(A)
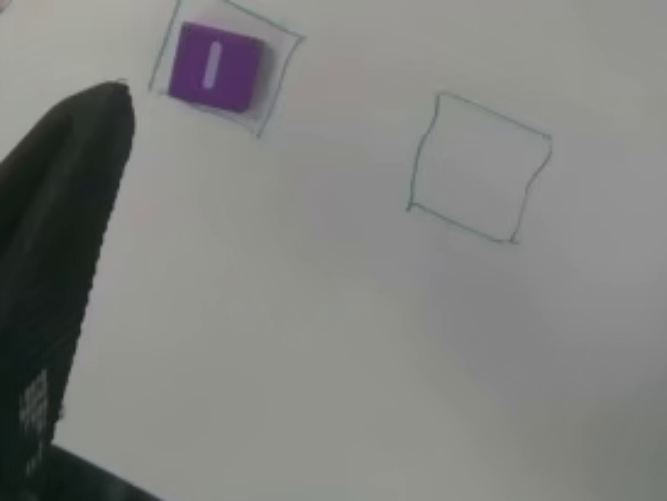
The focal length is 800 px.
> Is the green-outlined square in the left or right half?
right
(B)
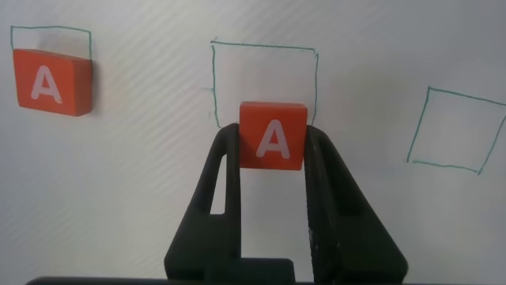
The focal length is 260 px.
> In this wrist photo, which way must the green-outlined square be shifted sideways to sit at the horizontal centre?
left
